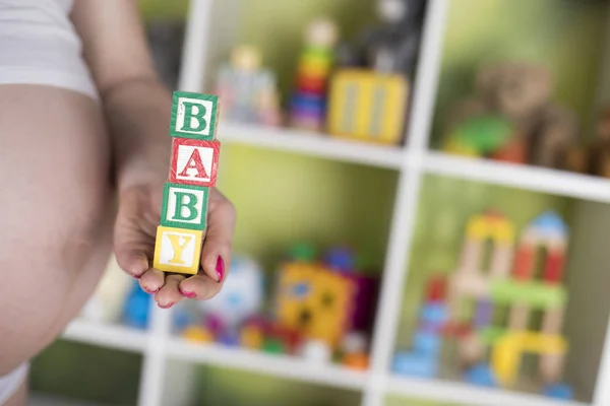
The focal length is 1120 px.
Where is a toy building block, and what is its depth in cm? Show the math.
Position in the image: (368, 106)
Endpoints: (329, 98), (405, 114)
Size in the image = √((405 - 329)² + (114 - 98)²) = 78 px
Physical size ≈ 10.6 cm
Depth = focal length × physical size / size in the image = 1120 × 10.6 / 78 = 152.2 cm
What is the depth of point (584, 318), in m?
1.634
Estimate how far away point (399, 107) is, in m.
1.554
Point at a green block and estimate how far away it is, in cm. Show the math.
Position in the image: (529, 293)
Endpoints: (491, 290), (566, 297)
Size in the image = √((566 - 491)² + (297 - 290)²) = 75 px
Physical size ≈ 10.7 cm
Depth = focal length × physical size / size in the image = 1120 × 10.7 / 75 = 159.8 cm
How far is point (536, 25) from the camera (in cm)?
171.6
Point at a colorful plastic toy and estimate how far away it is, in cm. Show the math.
Position in the image: (313, 76)
Endpoints: (305, 129), (323, 18)
Size in the image = √((323 - 305)² + (129 - 18)²) = 112 px
Physical size ≈ 16.0 cm
Depth = focal length × physical size / size in the image = 1120 × 16.0 / 112 = 160.0 cm
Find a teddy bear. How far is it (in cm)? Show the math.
Position in the image: (522, 111)
Endpoints: (476, 79), (571, 146)
Size in the image = √((571 - 476)² + (146 - 79)²) = 116 px
Physical size ≈ 16.7 cm
Depth = focal length × physical size / size in the image = 1120 × 16.7 / 116 = 161.2 cm
